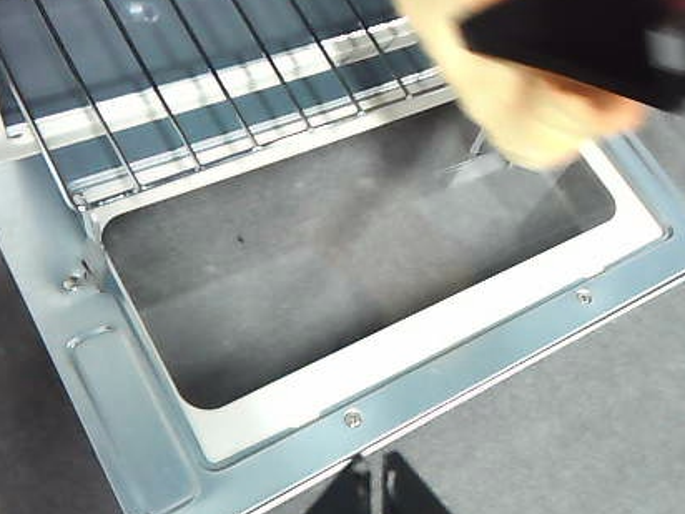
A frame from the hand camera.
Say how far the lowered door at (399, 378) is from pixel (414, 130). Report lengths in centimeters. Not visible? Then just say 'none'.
roughly 16.3 cm
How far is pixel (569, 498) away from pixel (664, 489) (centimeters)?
It comes to 4.9 cm.
